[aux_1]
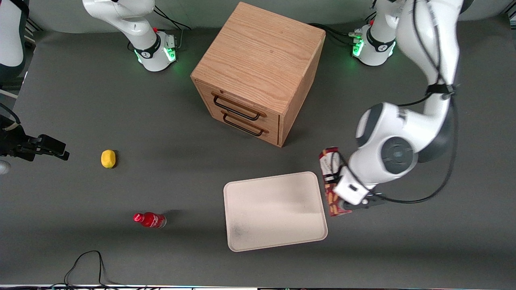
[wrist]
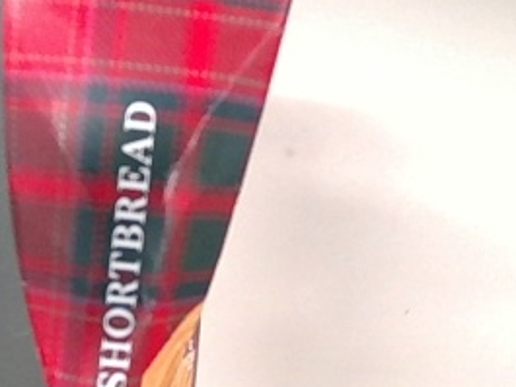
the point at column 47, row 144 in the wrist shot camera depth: 102 mm
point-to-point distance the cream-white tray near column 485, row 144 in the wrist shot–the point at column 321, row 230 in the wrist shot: 86 mm
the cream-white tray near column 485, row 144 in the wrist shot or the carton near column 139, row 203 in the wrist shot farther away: the cream-white tray
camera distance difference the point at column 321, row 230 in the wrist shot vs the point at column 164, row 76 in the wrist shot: 258 mm
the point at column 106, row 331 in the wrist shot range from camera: 104 mm
